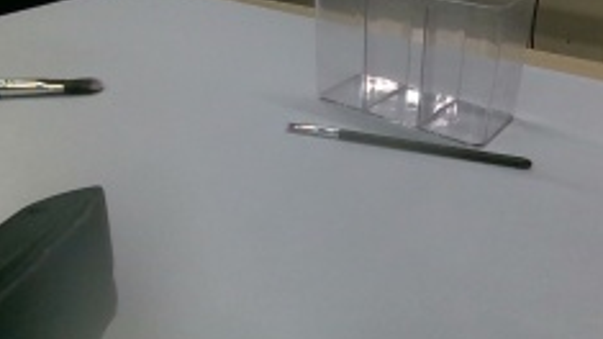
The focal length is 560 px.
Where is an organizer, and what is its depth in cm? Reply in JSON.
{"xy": [422, 8], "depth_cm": 31.4}
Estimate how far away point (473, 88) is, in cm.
31.7
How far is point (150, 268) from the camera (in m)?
0.24
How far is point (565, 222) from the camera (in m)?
0.27
